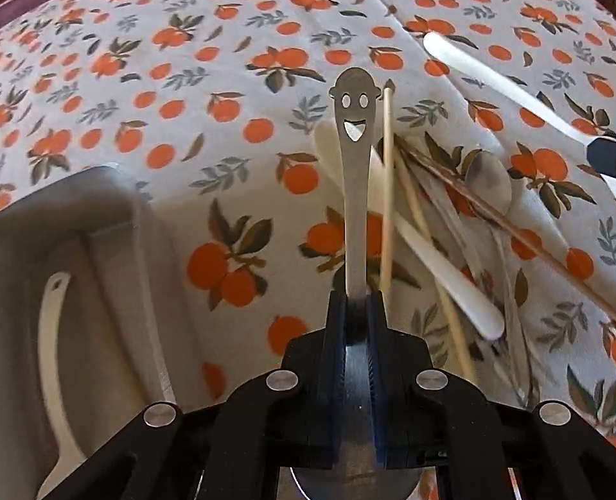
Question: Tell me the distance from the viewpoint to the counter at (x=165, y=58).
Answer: approximately 30.3 centimeters

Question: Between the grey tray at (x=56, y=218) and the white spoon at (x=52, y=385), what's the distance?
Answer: approximately 9.5 centimeters

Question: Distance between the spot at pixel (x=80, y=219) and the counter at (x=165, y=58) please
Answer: approximately 17.5 centimeters

